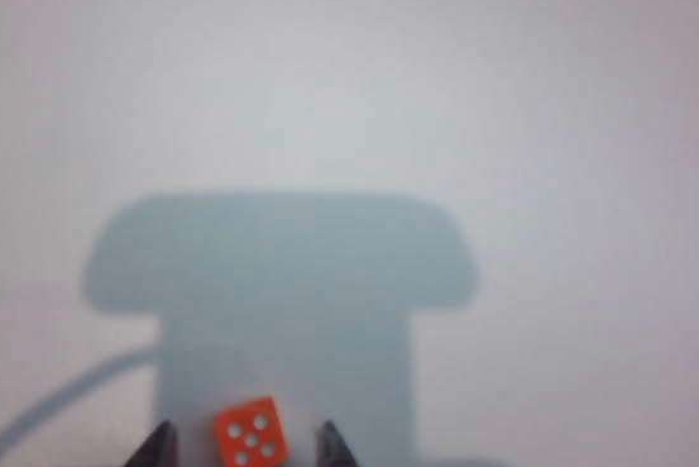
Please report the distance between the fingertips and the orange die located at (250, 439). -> Distance is 15 mm.
